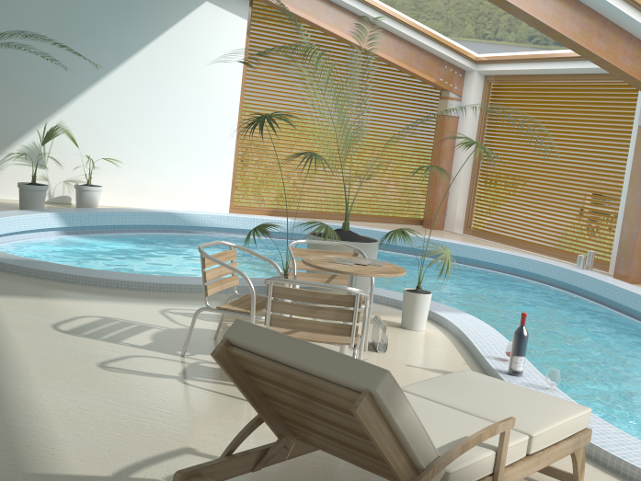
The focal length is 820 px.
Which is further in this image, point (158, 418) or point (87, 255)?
point (87, 255)

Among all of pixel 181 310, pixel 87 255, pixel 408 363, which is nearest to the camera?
pixel 408 363

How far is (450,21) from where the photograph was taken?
2029 centimetres

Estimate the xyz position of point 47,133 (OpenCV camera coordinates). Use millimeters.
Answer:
(-3947, -1541, 12034)

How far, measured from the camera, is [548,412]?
3592 millimetres

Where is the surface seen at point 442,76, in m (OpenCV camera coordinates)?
(2.28, -3.05, 15.20)

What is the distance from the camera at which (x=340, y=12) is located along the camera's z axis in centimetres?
1408

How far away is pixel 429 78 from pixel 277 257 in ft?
17.7

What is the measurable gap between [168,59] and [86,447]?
33.9ft

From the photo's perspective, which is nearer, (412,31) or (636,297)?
(636,297)

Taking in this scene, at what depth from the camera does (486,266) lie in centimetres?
1297

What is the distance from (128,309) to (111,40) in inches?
294

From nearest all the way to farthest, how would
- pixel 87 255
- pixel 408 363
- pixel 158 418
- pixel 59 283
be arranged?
pixel 158 418 < pixel 408 363 < pixel 59 283 < pixel 87 255

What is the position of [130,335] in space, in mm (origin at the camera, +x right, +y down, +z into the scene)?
(-1334, 666, 5776)

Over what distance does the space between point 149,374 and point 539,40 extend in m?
17.1

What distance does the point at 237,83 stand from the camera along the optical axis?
13.8m

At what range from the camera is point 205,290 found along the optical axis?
209 inches

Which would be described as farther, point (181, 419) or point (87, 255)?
point (87, 255)

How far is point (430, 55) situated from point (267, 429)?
11845mm

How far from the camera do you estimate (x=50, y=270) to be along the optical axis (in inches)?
287

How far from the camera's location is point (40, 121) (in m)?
12.6

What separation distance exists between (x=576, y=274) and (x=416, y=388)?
8.21m

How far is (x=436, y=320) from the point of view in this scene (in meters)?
7.31
